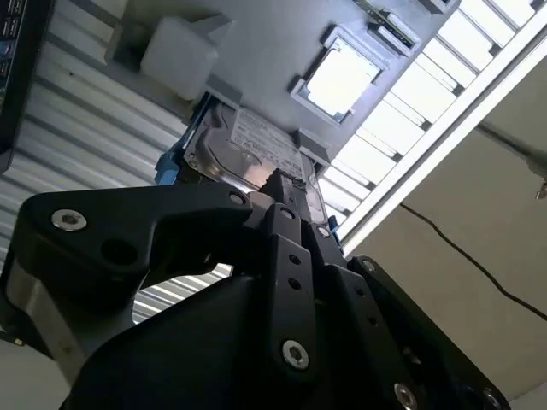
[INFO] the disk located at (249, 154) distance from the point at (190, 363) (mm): 166
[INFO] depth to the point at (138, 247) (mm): 75
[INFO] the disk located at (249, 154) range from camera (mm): 217
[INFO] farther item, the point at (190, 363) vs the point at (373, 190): point at (373, 190)
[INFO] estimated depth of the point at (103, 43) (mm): 280
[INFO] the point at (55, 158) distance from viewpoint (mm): 334
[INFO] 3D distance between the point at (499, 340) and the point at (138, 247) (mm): 2196
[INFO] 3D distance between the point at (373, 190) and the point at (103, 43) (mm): 288
